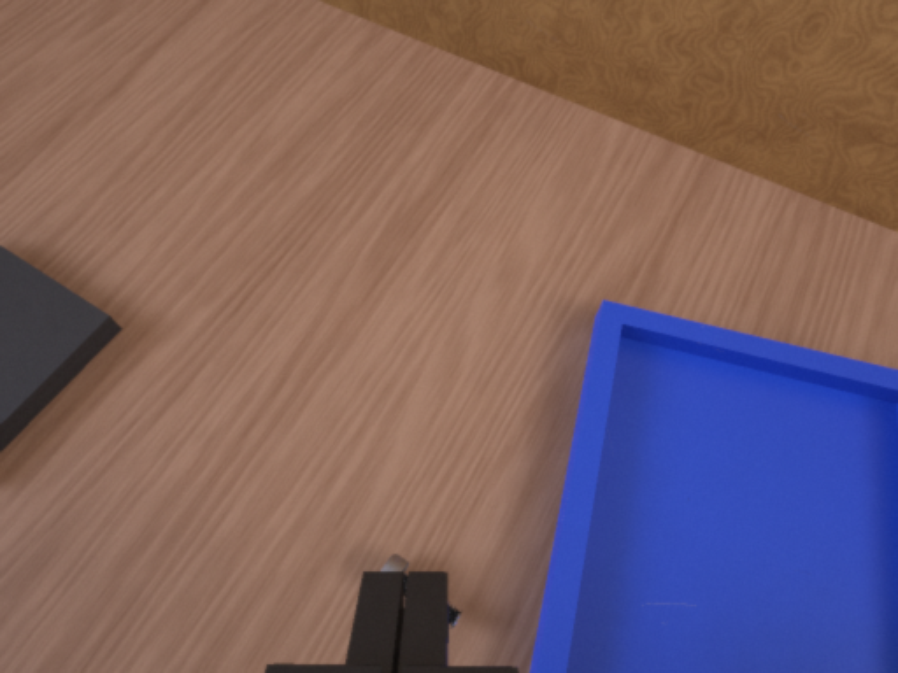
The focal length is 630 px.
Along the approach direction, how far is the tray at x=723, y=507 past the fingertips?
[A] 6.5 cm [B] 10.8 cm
A

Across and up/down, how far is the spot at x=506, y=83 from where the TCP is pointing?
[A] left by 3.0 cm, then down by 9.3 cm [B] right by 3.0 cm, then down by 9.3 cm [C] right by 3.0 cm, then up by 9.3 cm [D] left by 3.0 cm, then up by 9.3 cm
C

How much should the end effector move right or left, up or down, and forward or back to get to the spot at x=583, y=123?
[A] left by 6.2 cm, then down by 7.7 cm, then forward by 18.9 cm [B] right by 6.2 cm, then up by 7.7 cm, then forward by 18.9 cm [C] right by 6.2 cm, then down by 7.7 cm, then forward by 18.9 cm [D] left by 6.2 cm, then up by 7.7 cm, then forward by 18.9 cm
B

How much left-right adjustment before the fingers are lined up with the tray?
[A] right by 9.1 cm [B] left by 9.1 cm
A

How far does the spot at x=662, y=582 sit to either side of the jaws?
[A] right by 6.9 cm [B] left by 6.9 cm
A

